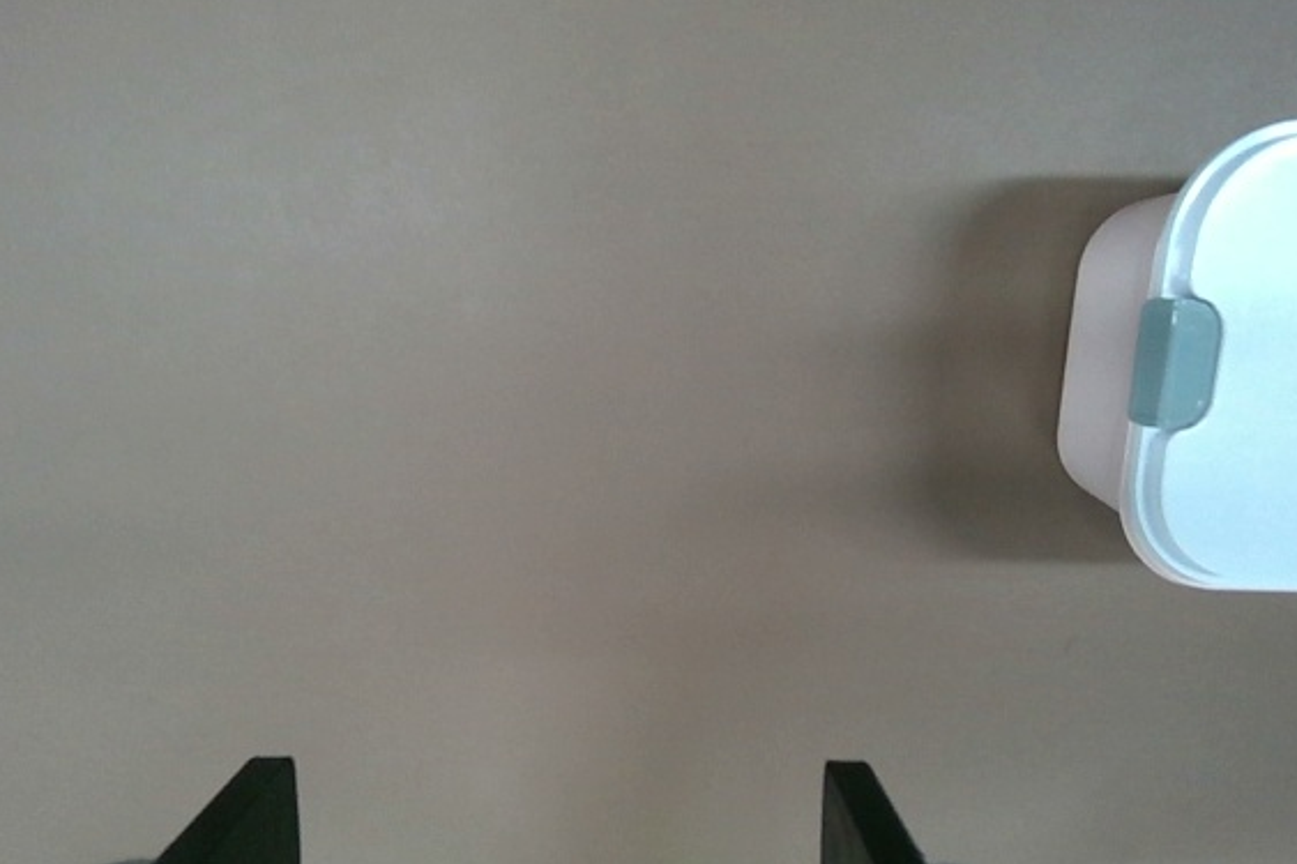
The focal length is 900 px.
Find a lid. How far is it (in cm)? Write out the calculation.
Position in the image: (1235, 450)
Edges: (1233, 146), (1233, 588)
Span in pixels = 588 - 146 = 442 px
Actual span ≈ 22.8 cm
Distance = focal length × actual span / span in pixels = 900 × 22.8 / 442 = 46.4 cm
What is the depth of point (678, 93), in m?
0.56
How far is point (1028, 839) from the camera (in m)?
0.68
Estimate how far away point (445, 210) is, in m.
0.57
